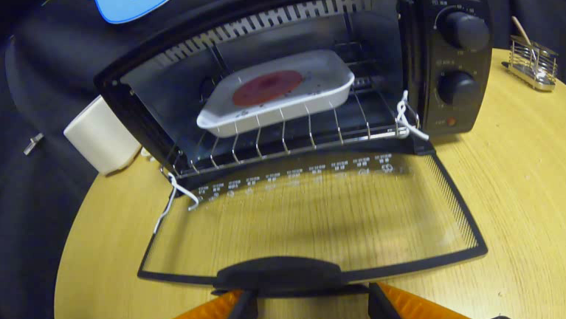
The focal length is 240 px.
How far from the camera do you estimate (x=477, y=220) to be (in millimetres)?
143

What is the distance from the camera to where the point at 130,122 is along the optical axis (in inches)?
7.93

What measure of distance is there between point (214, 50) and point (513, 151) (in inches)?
15.42

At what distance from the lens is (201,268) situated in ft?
0.651

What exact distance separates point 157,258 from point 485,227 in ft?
1.072

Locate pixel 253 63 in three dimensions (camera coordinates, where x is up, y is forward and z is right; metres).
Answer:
(0.153, 0.308, -0.043)

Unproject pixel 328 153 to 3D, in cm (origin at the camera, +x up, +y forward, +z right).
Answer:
(0.8, 25.6, 4.8)

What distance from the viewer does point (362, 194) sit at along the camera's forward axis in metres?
0.204

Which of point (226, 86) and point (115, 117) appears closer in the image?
point (226, 86)

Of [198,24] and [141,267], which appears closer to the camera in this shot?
[198,24]

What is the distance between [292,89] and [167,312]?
0.270m

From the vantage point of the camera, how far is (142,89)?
207 millimetres

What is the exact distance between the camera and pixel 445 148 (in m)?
0.212

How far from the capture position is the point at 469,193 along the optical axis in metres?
0.164

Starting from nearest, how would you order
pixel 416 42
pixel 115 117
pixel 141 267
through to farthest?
pixel 416 42
pixel 141 267
pixel 115 117

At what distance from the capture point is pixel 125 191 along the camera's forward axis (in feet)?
1.206

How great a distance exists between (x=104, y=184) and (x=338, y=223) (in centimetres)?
51.8
